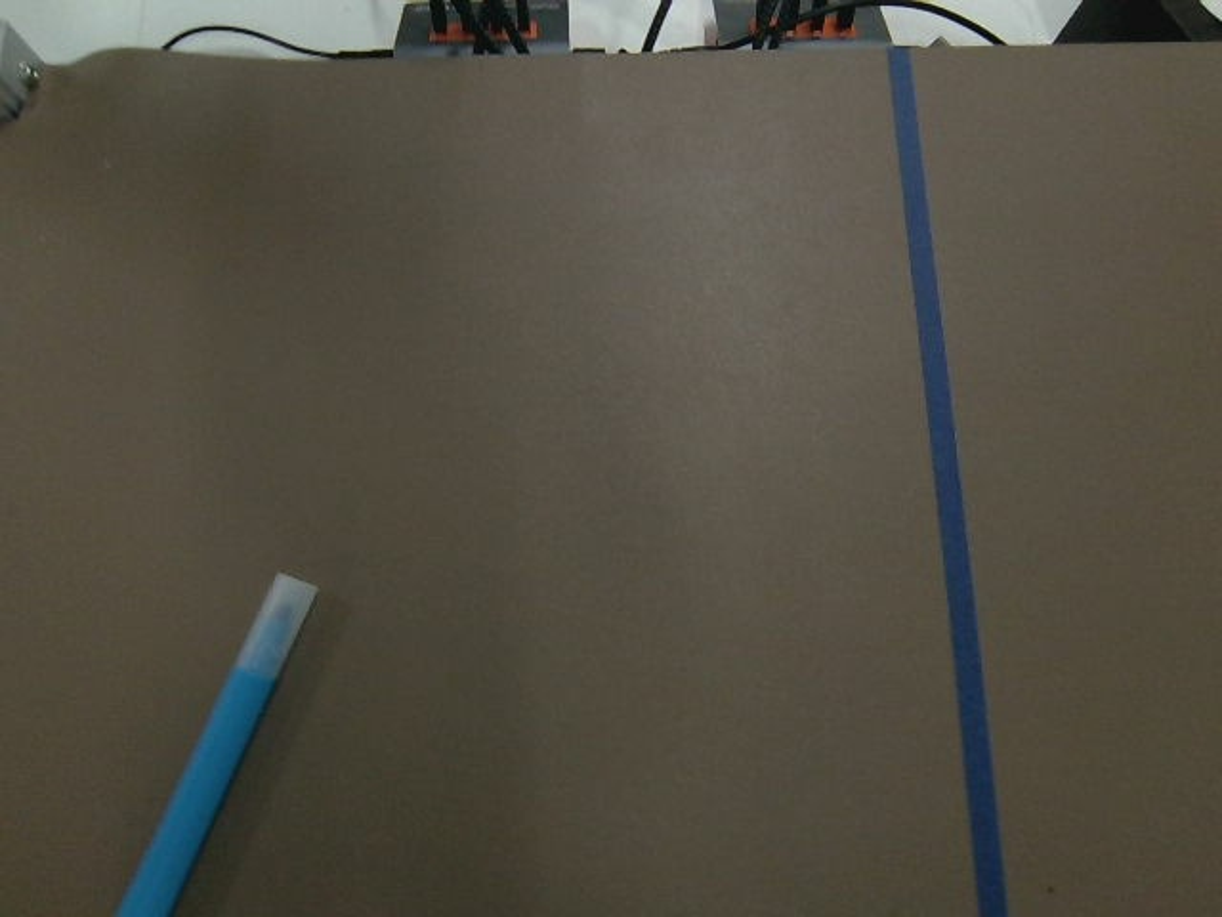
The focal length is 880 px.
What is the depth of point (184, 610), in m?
0.322
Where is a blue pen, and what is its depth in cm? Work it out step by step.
Location: (287, 610)
Opposite edges: (198, 743), (239, 762)
Size in the image = √((239 − 198)² + (762 − 743)²) = 45 px
True size ≈ 1.6 cm
Depth = focal length × true size / size in the image = 880 × 1.6 / 45 = 31.3 cm
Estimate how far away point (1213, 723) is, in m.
0.318
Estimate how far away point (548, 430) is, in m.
0.347
